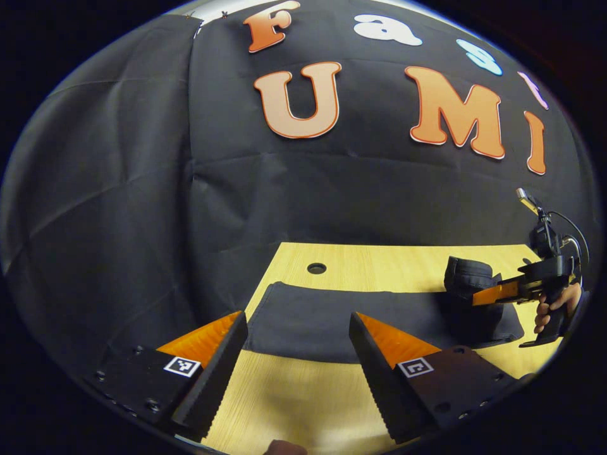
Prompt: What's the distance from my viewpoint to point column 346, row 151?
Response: 0.56 metres

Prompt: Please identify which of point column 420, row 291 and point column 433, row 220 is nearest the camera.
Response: Point column 420, row 291

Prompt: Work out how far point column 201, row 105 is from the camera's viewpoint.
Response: 0.49 metres

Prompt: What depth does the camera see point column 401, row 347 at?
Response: 0.09 metres

